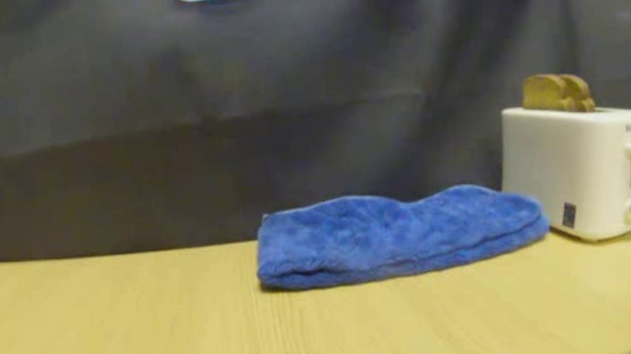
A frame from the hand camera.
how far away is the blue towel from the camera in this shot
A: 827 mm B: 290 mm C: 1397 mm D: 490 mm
D
